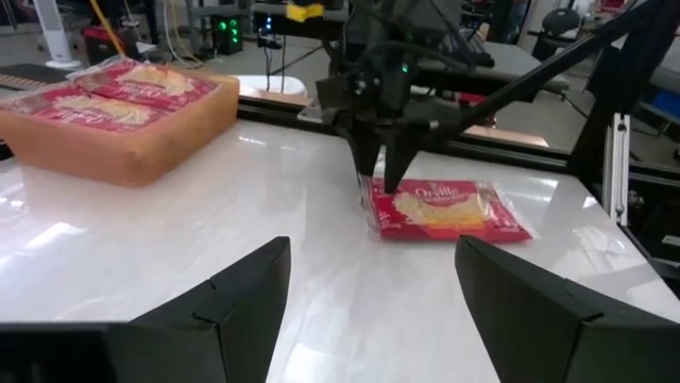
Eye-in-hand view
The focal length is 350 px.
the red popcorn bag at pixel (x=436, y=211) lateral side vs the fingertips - right
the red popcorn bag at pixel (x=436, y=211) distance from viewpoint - 0.367 m
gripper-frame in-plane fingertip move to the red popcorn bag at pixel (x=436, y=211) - right 0.088 m and down 0.086 m
